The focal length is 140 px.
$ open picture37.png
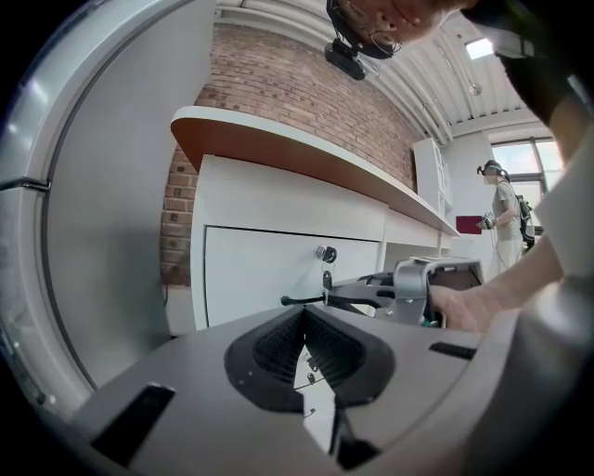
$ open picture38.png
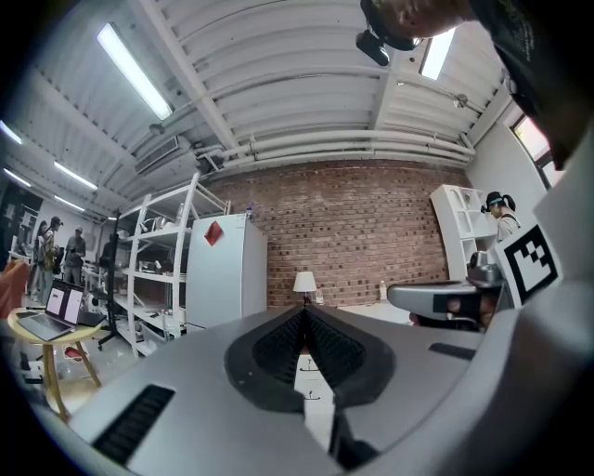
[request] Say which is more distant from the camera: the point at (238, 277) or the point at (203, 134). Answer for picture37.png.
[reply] The point at (238, 277).
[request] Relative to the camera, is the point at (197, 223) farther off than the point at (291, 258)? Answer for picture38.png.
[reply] No.
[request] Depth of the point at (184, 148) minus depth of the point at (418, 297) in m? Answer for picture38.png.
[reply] 1.243 meters.
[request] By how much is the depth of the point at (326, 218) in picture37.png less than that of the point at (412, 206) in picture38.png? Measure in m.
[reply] 1.240 meters.
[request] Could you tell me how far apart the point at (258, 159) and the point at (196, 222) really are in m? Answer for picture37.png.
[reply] 0.094 meters.
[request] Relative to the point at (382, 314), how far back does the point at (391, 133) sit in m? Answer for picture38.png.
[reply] 0.362 meters.
